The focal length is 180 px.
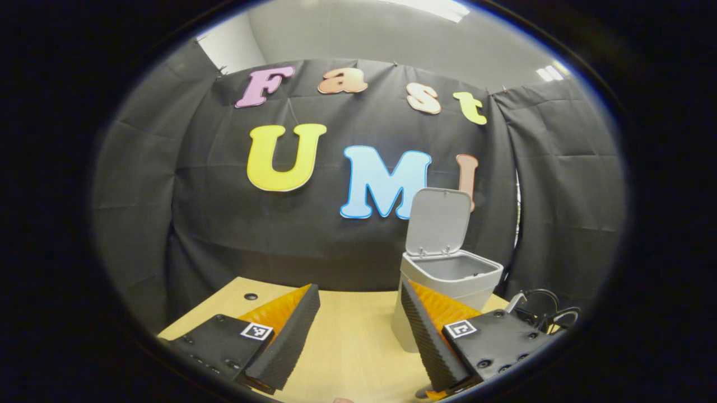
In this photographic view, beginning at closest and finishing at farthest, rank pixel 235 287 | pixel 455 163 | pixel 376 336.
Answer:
pixel 376 336, pixel 235 287, pixel 455 163

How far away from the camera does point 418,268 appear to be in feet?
1.24

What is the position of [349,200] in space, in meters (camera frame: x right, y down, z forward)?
(-0.029, -0.035, 0.748)

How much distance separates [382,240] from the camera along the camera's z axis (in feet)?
2.55

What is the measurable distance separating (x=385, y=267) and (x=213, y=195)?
927mm

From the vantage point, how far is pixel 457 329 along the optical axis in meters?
0.06

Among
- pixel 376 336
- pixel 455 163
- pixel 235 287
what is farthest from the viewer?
pixel 455 163

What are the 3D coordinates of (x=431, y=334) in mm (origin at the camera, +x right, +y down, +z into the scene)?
(41, 79, 68)

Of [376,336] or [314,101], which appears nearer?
[376,336]

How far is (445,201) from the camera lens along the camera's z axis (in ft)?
1.60

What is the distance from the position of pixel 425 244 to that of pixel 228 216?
0.84m

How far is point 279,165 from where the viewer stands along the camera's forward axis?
0.72 metres

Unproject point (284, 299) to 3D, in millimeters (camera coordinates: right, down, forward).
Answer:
(-55, 79, 111)

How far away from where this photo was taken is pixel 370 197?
760 mm

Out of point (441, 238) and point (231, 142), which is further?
point (231, 142)

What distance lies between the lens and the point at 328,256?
2.478 feet

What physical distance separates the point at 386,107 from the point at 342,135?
30.2 centimetres

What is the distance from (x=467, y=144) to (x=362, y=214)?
77.1 centimetres

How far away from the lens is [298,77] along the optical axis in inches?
28.53

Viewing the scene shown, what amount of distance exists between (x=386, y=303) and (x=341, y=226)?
1.412ft

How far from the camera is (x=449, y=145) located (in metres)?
0.82

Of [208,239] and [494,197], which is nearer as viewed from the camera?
[208,239]

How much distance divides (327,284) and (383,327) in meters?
0.37
